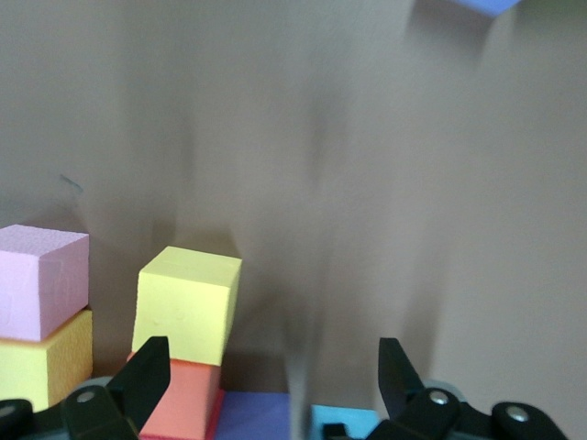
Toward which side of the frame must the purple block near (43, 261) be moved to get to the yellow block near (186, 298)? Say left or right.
Right

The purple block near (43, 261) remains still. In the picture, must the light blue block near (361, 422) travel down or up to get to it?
Up

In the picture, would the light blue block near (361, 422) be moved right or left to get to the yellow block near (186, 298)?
Left

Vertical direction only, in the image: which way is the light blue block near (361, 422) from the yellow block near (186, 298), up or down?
Down

